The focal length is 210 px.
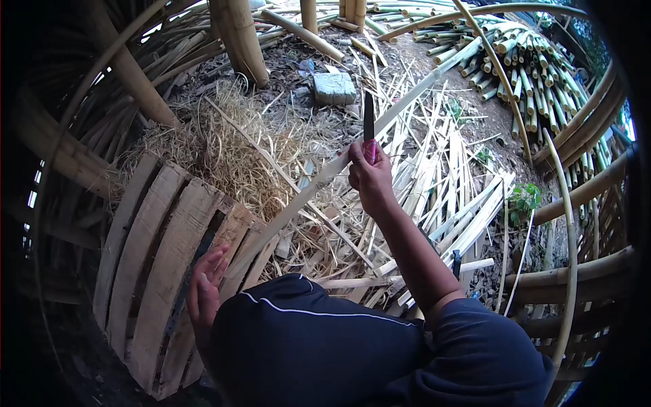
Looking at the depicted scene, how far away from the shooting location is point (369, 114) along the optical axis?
34.2 centimetres

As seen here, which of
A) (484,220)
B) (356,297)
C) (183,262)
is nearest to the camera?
(183,262)

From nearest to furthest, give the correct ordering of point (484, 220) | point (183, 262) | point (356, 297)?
1. point (183, 262)
2. point (356, 297)
3. point (484, 220)

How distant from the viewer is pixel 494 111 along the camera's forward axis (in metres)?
1.114

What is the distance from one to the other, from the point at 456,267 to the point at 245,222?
667 millimetres

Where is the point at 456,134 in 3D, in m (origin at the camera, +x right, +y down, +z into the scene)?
(0.727, -0.326, 0.916)

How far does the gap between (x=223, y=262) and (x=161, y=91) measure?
1.461 meters

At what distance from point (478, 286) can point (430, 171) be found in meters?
0.554

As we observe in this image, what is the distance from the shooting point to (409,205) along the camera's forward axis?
72.0 cm

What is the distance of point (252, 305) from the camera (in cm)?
16.6

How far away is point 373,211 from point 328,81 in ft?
2.780

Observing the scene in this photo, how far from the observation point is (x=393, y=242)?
13.93 inches

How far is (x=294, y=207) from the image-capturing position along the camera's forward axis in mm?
356

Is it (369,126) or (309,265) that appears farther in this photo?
(309,265)

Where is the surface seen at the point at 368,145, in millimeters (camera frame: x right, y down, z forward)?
(83, -89, 360)

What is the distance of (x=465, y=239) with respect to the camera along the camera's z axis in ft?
2.054

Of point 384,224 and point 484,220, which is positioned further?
point 484,220

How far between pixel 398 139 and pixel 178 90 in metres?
1.406

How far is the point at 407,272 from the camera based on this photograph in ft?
1.153

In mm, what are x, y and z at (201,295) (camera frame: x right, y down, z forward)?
(-160, 135, 221)

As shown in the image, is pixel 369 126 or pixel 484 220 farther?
pixel 484 220

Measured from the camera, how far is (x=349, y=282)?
59.9 cm

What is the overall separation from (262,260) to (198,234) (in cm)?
30.0
